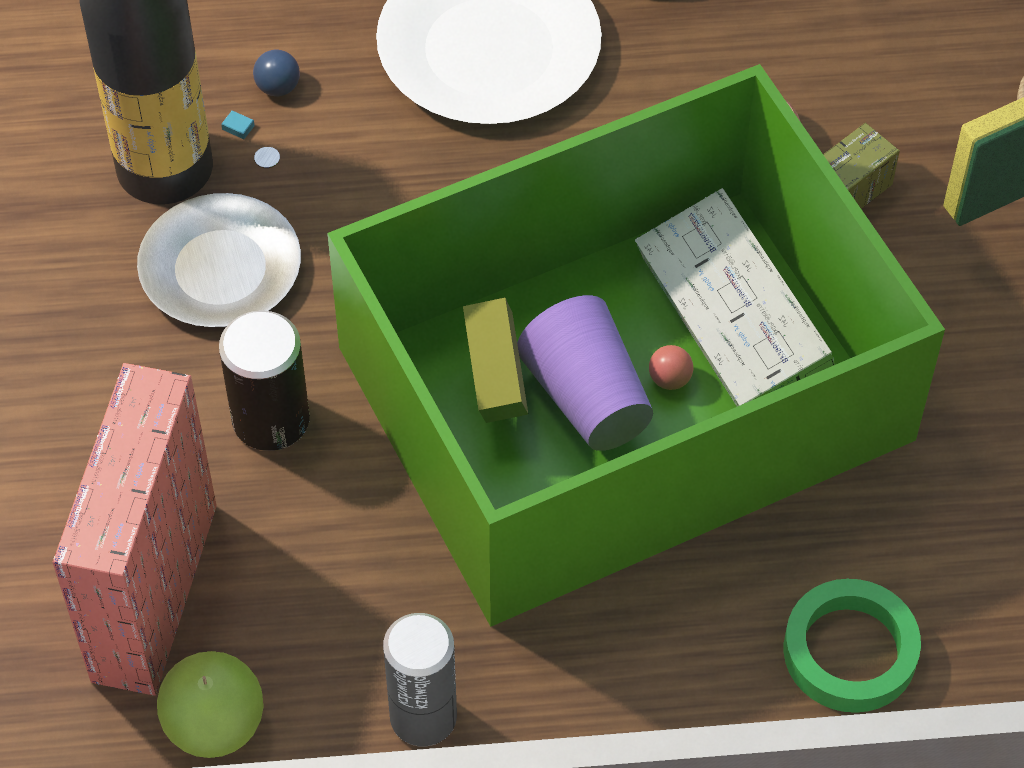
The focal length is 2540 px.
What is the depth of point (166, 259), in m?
2.239
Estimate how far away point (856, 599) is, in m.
2.049
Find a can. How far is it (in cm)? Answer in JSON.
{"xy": [265, 380], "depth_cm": 204.6}
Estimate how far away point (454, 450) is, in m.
1.947
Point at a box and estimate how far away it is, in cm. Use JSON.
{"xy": [137, 529], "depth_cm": 187.1}
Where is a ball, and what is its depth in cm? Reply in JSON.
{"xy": [276, 73], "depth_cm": 231.3}
